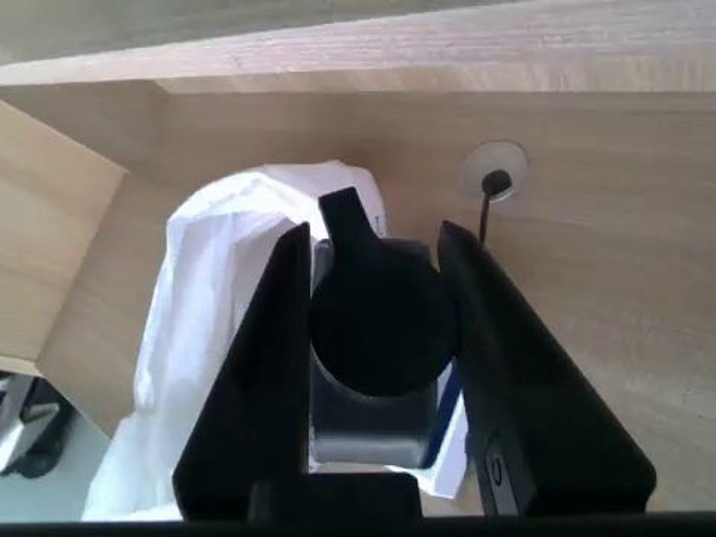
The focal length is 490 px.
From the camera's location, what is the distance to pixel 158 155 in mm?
721

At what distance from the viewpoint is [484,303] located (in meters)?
0.10

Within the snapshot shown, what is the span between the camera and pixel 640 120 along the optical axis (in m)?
0.36

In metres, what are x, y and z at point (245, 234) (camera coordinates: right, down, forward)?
(-0.112, -0.033, 0.477)

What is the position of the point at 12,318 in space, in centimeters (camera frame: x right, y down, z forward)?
(-49.4, 7.2, 66.7)

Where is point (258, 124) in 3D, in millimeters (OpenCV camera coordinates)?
(-127, -184, 616)

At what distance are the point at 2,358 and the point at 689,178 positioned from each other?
83.3 centimetres

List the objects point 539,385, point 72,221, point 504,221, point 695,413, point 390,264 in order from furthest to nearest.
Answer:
point 72,221, point 504,221, point 695,413, point 390,264, point 539,385

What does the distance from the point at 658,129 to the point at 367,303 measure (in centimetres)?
34.4

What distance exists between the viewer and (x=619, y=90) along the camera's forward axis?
37.6 centimetres

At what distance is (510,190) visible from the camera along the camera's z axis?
0.40 meters

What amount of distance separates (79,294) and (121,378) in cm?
19.9

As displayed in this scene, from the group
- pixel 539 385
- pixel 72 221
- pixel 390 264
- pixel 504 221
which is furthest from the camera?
pixel 72 221

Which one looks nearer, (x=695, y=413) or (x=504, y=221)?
(x=695, y=413)

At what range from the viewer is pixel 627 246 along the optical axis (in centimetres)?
34.3

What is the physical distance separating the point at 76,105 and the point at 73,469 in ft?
4.68

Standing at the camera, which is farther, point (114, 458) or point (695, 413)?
point (114, 458)

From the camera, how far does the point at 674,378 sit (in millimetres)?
305

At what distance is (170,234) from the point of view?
445 millimetres

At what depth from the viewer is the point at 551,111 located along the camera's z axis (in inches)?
15.88

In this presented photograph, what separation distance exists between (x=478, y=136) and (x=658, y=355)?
22.7cm

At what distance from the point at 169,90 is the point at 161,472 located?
568mm

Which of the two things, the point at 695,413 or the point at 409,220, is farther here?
the point at 409,220
